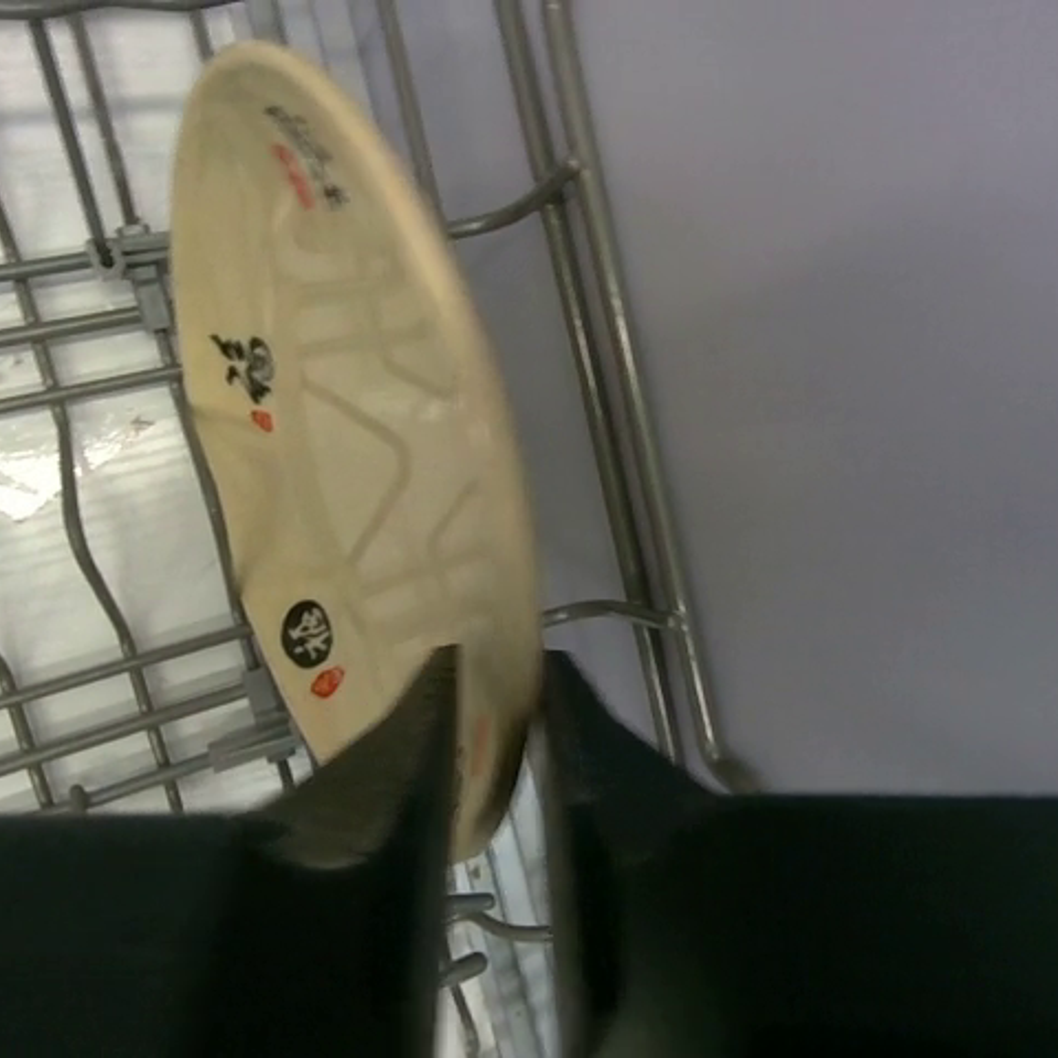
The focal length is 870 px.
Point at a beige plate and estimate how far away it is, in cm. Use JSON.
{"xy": [347, 397], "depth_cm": 18.3}
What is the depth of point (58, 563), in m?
0.219
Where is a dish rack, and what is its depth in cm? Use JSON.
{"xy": [166, 684], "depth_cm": 22.9}
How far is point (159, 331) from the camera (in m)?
0.223
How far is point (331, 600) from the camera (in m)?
0.206
